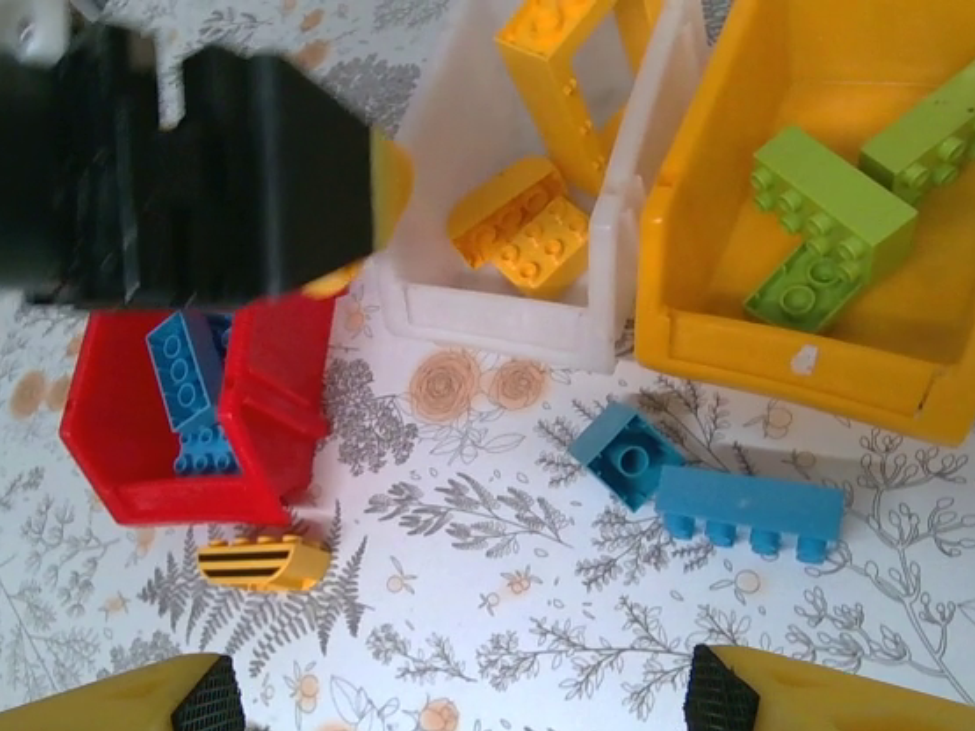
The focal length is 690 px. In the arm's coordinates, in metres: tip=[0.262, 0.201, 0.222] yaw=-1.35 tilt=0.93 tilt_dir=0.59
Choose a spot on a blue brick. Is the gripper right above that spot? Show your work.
Blue brick: pixel (619, 448)
Where the gripper would land: (690, 701)
Offset right in the image ≈ -0.012 m
Offset up in the image ≈ 0.099 m
Image right, in the arm's axes = (cos(yaw), sin(yaw)) = (cos(-1.35), sin(-1.35)) = (0.219, -0.976)
Image up, in the arm's axes = (-sin(yaw), cos(yaw)) = (0.976, 0.219)
Move = offset right · image right + offset up · image up = -0.012 · (0.219, -0.976) + 0.099 · (0.976, 0.219) = (0.094, 0.033) m
Target = tip + move = (0.262, 0.201) + (0.094, 0.033) = (0.356, 0.234) m
Distance to move = √(0.094² + 0.033²) = 0.100 m
Lined up (within 0.02 m)? 0.100 ≥ 0.02, so no
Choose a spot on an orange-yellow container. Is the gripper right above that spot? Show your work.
Orange-yellow container: pixel (833, 69)
Where the gripper would land: (690, 701)
Offset right in the image ≈ 0.104 m
Offset up in the image ≈ 0.263 m
Image right, in the arm's axes = (cos(yaw), sin(yaw)) = (cos(-1.35), sin(-1.35)) = (0.219, -0.976)
Image up, in the arm's axes = (-sin(yaw), cos(yaw)) = (0.976, 0.219)
Move = offset right · image right + offset up · image up = 0.104 · (0.219, -0.976) + 0.263 · (0.976, 0.219) = (0.279, -0.044) m
Target = tip + move = (0.262, 0.201) + (0.279, -0.044) = (0.541, 0.157) m
Distance to move = √(0.279² + (-0.044)²) = 0.282 m
Lined up (within 0.02 m)? 0.282 ≥ 0.02, so no
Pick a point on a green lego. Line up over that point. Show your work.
Green lego: pixel (960, 123)
Where the gripper would land: (690, 701)
Offset right in the image ≈ 0.134 m
Offset up in the image ≈ 0.200 m
Image right, in the arm's axes = (cos(yaw), sin(yaw)) = (cos(-1.35), sin(-1.35)) = (0.219, -0.976)
Image up, in the arm's axes = (-sin(yaw), cos(yaw)) = (0.976, 0.219)
Move = offset right · image right + offset up · image up = 0.134 · (0.219, -0.976) + 0.200 · (0.976, 0.219) = (0.225, -0.087) m
Target = tip + move = (0.262, 0.201) + (0.225, -0.087) = (0.487, 0.114) m
Distance to move = √(0.225² + (-0.087)²) = 0.241 m
Lined up before moving (within 0.02 m)? 0.241 ≥ 0.02, so no
